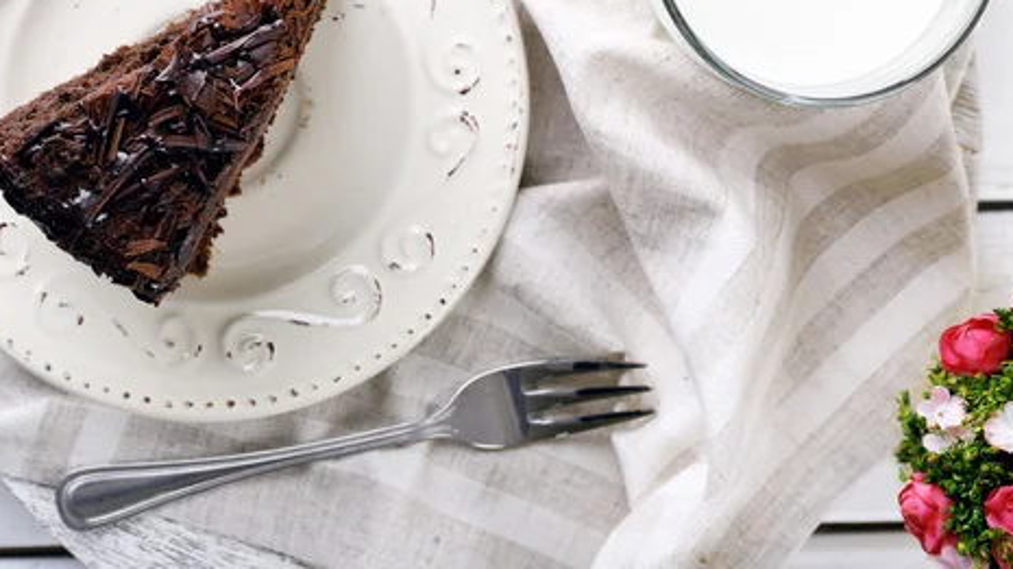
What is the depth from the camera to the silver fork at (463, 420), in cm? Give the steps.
Opposite edges: (57, 503), (645, 386)
Physical span parallel to the image plane ≈ 17.1 cm
Span in the image = √((645 - 57)² + (503 - 386)²) = 600 px
Focal length ≈ 1930 px
Depth = focal length · physical span / span in the image = 1930 · 17.1 / 600 = 55.0 cm
